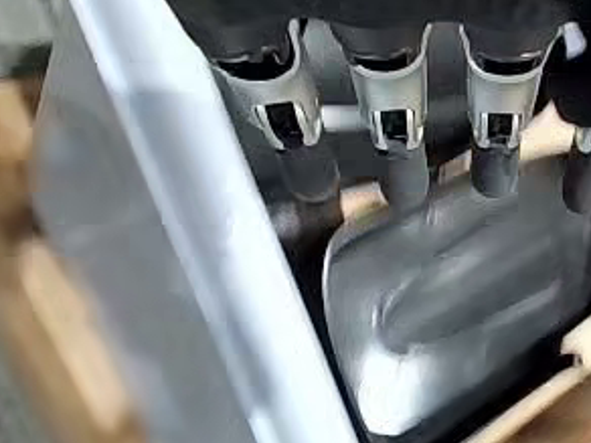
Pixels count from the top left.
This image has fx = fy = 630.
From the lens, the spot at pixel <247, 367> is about 19.7 cm away.
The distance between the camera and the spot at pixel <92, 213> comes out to 39.5 cm.
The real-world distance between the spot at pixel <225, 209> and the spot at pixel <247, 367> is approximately 4.8 cm.
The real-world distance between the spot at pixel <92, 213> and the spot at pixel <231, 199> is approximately 22.0 cm.
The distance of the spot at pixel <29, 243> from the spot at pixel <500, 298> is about 33.6 cm.
